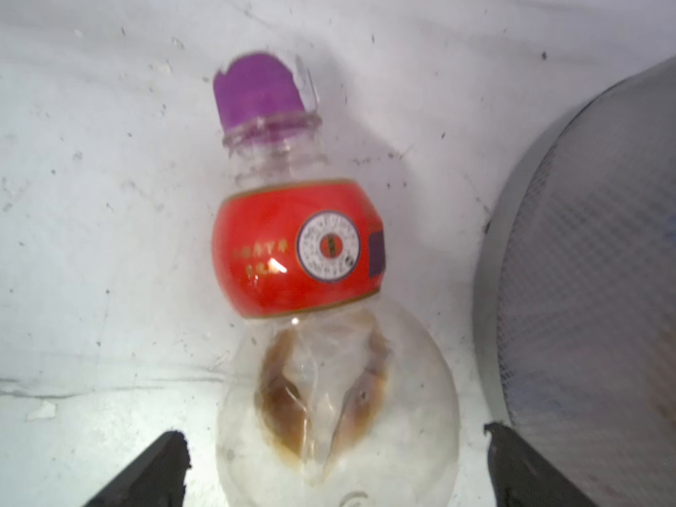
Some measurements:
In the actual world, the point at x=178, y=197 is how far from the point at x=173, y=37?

approximately 59 mm

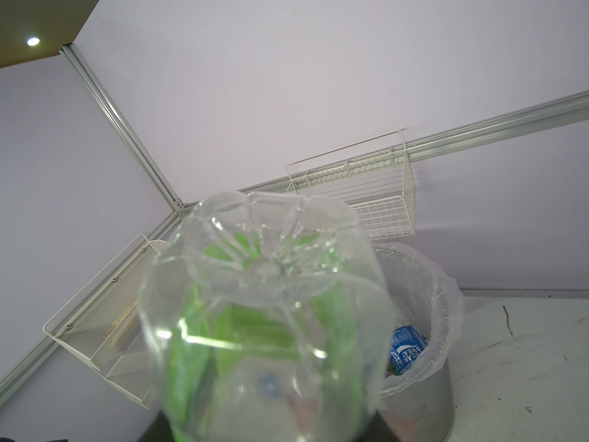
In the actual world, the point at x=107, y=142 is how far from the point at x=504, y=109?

approximately 956 mm

